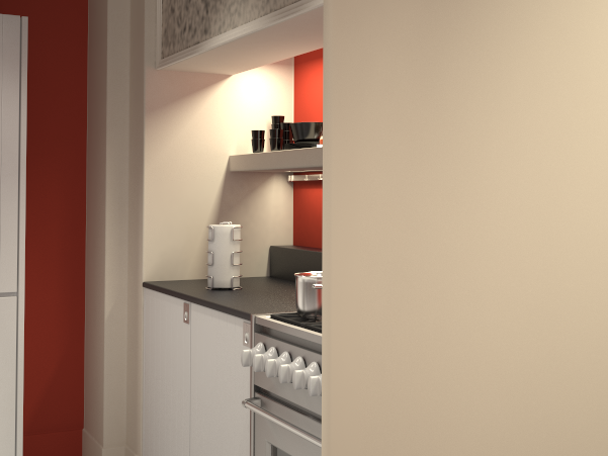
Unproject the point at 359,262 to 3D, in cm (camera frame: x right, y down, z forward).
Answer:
(2, 1, 33)

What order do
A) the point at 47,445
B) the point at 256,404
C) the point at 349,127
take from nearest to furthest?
the point at 349,127
the point at 256,404
the point at 47,445

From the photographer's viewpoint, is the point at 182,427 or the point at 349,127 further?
the point at 182,427

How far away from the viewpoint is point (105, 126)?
4.66 m

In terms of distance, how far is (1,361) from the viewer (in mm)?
4162

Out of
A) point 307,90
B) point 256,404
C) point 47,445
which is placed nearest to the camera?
point 256,404

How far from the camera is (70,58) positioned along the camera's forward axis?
4965 millimetres

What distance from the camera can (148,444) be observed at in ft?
14.5

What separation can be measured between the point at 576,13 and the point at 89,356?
16.3 ft

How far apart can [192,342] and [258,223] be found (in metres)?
1.05

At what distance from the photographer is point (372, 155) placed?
0.32 m

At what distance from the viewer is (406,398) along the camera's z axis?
0.99ft

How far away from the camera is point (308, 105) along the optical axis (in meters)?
4.67

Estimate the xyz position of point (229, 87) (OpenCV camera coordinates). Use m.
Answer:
(-0.39, -0.73, 4.65)

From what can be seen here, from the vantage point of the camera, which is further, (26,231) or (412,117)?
(26,231)

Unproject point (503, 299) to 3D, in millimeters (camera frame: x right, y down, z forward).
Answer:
(57, 20, 255)

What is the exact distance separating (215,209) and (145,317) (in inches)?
25.6

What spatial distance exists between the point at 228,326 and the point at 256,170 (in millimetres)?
1147

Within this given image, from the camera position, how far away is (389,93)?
307 mm

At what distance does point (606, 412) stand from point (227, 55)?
12.7 ft

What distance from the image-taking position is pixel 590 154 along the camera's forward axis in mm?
224

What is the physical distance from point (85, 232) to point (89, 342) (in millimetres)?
607

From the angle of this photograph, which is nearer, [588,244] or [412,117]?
[588,244]
